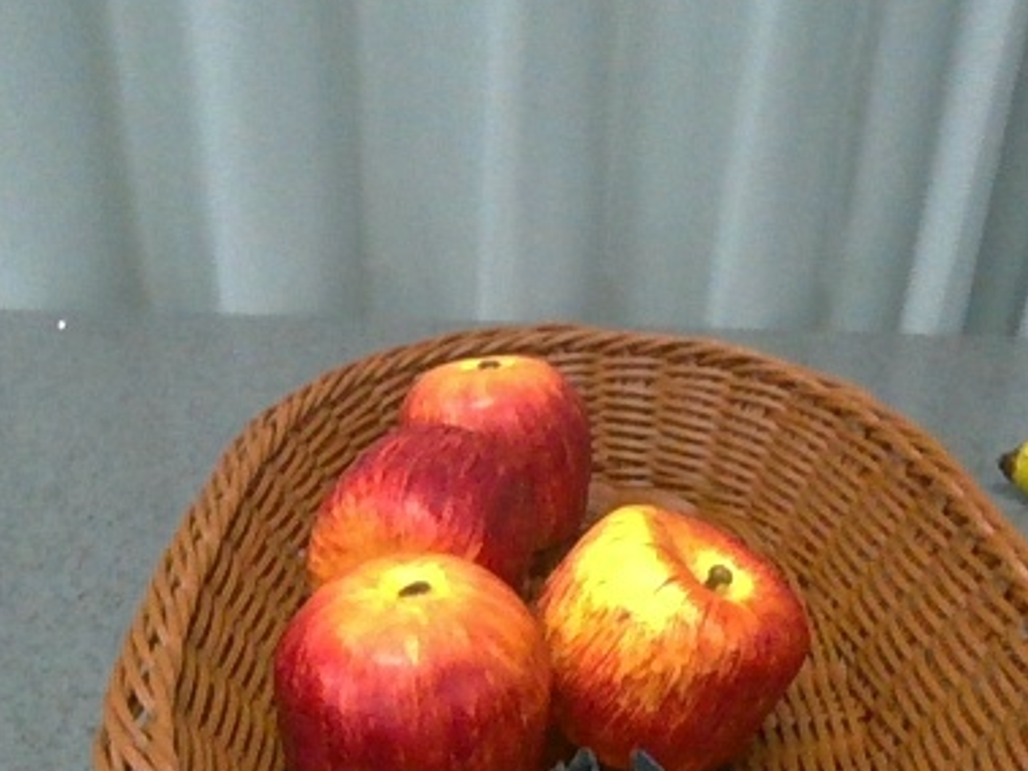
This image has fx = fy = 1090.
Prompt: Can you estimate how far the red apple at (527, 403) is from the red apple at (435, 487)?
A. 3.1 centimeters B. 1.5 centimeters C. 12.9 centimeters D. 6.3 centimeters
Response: D. 6.3 centimeters

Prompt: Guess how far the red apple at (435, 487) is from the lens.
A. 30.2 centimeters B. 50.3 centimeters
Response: A. 30.2 centimeters

